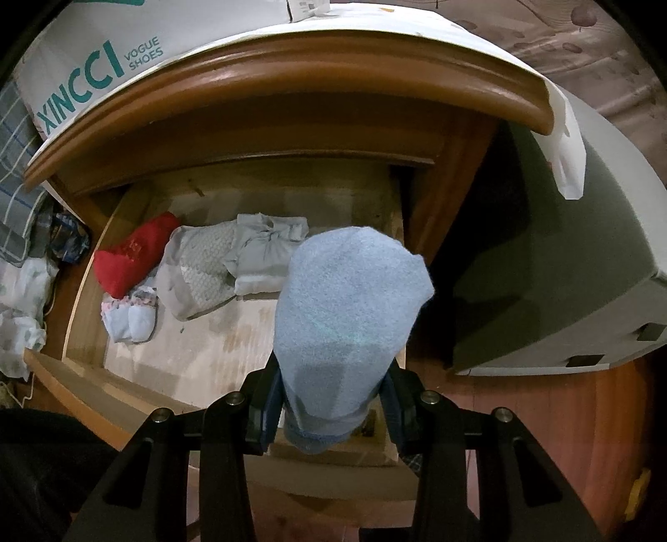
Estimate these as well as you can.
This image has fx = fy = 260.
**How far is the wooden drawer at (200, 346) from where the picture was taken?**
The range from the camera to the wooden drawer at (200, 346) is 23.2 centimetres.

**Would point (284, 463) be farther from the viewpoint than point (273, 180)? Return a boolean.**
False

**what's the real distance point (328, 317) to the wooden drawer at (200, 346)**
The direct distance between point (328, 317) and the wooden drawer at (200, 346) works out to 20.9 centimetres.

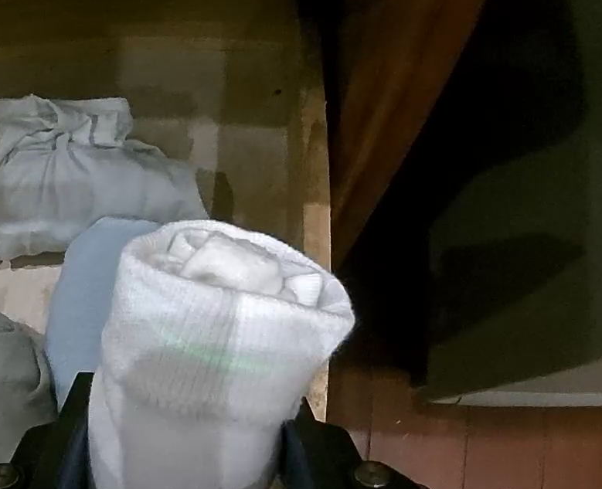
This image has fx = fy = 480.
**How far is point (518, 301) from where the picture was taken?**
The range from the camera to point (518, 301) is 25.6 centimetres.

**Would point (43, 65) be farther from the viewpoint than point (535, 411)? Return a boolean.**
False

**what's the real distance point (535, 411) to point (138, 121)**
The direct distance between point (535, 411) and point (138, 121) works out to 51.0 centimetres.

